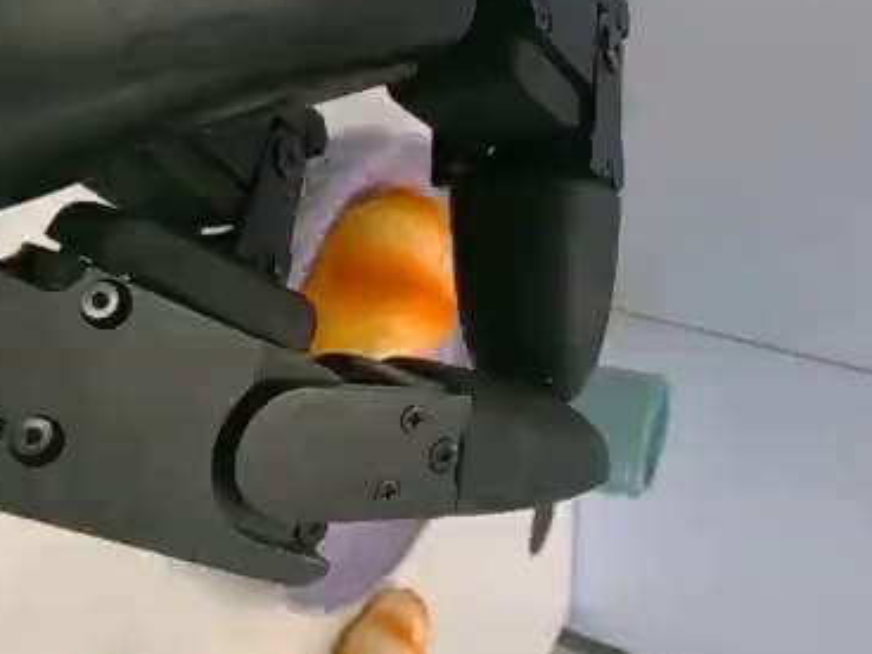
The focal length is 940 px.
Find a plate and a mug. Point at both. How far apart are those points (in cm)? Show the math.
Plate: at (366, 565), depth ≈ 42.3 cm
Mug: at (626, 430), depth ≈ 57.0 cm
Offset in the image plane ≈ 14.4 cm
Depth offset = 57.0 − 42.3 = 14.7 cm
Straight-line distance = √(offset in the image plane² + depth offset²) = √(14.4² + 14.7²) = 20.6 cm
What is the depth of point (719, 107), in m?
0.583
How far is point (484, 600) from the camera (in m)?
0.653
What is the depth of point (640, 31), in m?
0.588
